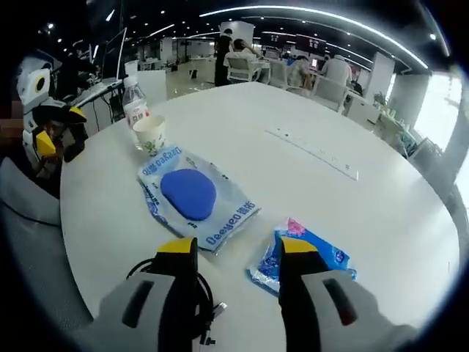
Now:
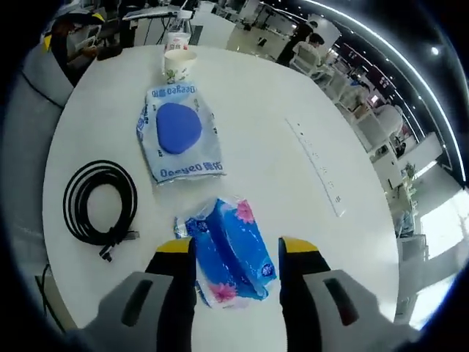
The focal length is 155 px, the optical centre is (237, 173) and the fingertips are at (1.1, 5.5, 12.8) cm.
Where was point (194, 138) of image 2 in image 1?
[213, 194]
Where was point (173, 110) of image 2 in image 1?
[174, 178]
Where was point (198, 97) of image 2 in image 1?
[188, 155]
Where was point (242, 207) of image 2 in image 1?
[291, 225]
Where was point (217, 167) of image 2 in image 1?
[250, 207]
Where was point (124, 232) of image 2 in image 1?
[212, 312]
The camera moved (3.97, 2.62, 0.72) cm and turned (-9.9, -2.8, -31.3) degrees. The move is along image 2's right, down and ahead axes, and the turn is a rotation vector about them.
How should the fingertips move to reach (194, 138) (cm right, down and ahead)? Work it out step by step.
Same point in image 1: (213, 194)
Lens distortion: small
Without the rotation = (213, 194) rotated by (9.9, 2.8, 31.3) degrees = (220, 155)
Parallax in x = 220 − 194 = 26 px
Pixels from centre = 220 − 237 = -17 px
Depth = (focal length × move right − pixels from centre × move ahead) / parallax = (155 × 3.97 − (-17) × 0.72) / 26 = (615.35 − (-12.24)) / 26 = 627.59 / 26 = 24.1 cm
Right of the camera ≈ -6.9 cm
Down from the camera ≈ -5.6 cm
Offset = (right, down, depth) − fingertips = (-6.9, -5.6, 24.1) − (1.1, 5.5, 12.8) = (-8.0, -11.1, 11.3) cm
Is that point where the fingertips would close? no
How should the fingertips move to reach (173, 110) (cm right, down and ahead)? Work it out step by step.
Same point in image 1: (174, 178)
Lens distortion: too large to triangulate
Estimated depth ≈ 24.2 cm
Right of the camera ≈ -11.3 cm
Down from the camera ≈ -11.1 cm
Offset = (right, down, depth) − fingertips = (-11.3, -11.1, 24.2) − (1.1, 5.5, 12.8) = (-12.4, -16.6, 11.4) cm
Is that point where the fingertips would close? no
